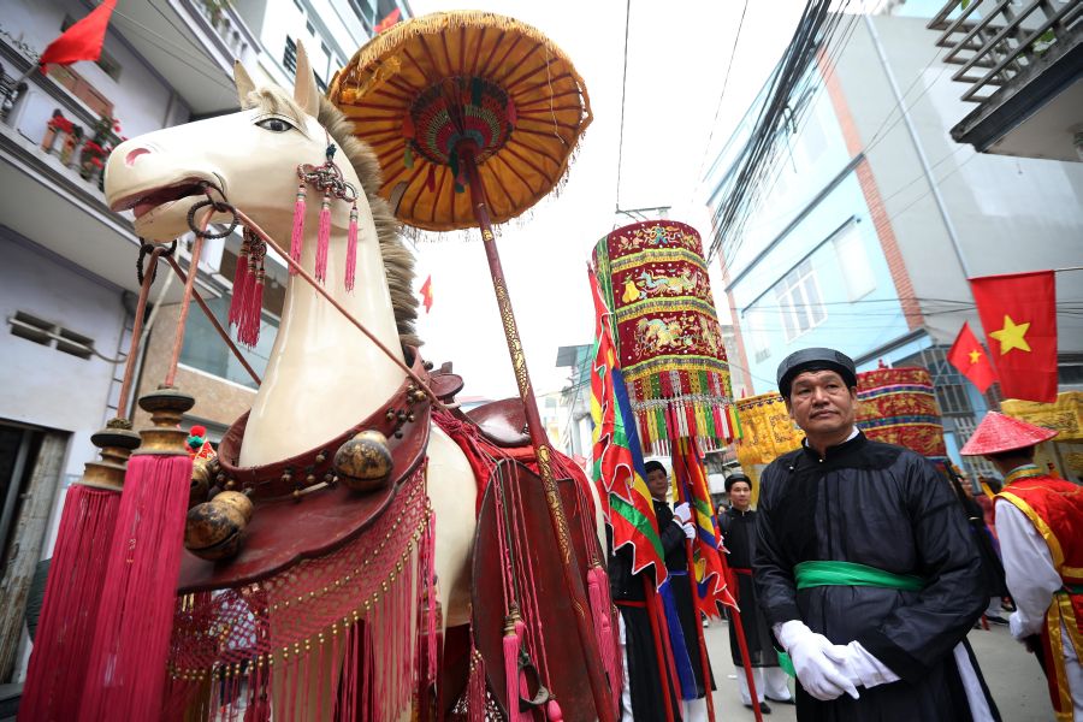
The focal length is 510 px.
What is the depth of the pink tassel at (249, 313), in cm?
163.6
